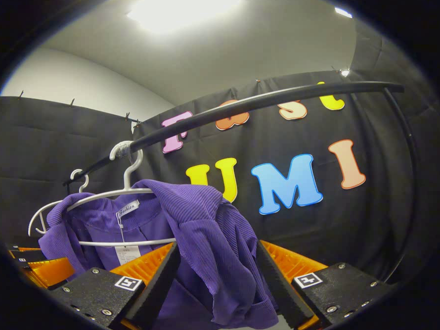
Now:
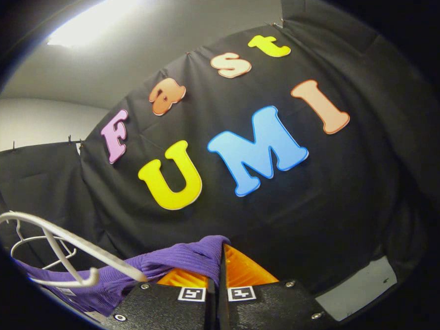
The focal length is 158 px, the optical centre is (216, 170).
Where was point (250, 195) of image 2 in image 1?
[269, 215]
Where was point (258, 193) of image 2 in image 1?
[275, 216]
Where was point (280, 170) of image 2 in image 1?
[297, 205]
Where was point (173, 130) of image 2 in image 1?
[228, 146]
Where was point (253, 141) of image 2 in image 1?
[286, 177]
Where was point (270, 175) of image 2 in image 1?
[289, 206]
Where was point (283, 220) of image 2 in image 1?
[283, 240]
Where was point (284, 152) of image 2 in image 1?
[305, 192]
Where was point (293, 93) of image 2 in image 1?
[330, 148]
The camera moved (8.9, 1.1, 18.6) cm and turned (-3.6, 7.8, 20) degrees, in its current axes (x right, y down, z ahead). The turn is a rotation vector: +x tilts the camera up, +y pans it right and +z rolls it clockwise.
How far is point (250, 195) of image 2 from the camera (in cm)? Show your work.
Match in image 1: (269, 215)
Lens distortion: too large to triangulate
Estimated depth ≈ 56.2 cm
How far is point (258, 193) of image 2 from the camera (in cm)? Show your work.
Match in image 1: (275, 216)
Lens distortion: too large to triangulate
Estimated depth ≈ 55.5 cm
